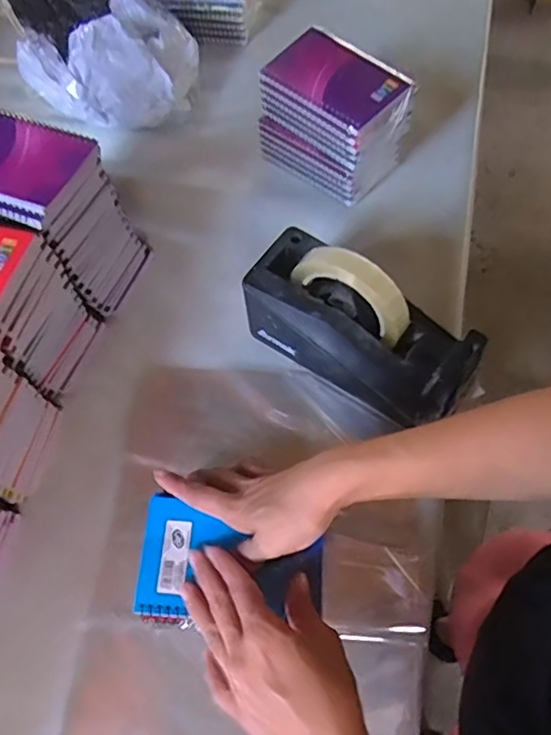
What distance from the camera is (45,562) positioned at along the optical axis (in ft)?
1.52

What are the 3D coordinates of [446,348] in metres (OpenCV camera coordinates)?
(0.136, -0.015, 0.453)

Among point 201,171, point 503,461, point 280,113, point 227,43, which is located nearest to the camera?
point 503,461

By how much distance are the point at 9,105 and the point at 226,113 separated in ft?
0.89

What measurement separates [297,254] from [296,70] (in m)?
0.20

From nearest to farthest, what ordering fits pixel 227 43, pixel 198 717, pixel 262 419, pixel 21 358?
1. pixel 198 717
2. pixel 21 358
3. pixel 262 419
4. pixel 227 43

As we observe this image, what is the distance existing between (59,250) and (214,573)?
0.30m

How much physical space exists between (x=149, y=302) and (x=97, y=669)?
328mm

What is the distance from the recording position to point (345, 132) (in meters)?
0.53

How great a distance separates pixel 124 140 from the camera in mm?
679

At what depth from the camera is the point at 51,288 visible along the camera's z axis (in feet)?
1.56

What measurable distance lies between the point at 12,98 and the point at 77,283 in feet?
1.13

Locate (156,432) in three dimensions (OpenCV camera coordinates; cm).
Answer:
(-10.8, 5.8, 51.4)

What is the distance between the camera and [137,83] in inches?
24.86

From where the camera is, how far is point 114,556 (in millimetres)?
466

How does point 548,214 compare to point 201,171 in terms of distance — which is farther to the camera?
point 548,214

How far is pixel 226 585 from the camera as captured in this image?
0.38 m

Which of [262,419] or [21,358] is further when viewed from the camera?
[262,419]

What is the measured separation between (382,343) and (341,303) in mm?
46

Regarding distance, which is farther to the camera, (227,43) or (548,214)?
(548,214)

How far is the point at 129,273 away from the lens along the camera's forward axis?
580 mm

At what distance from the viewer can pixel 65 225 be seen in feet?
1.57

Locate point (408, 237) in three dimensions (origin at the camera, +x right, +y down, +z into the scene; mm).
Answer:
(144, -141, 615)
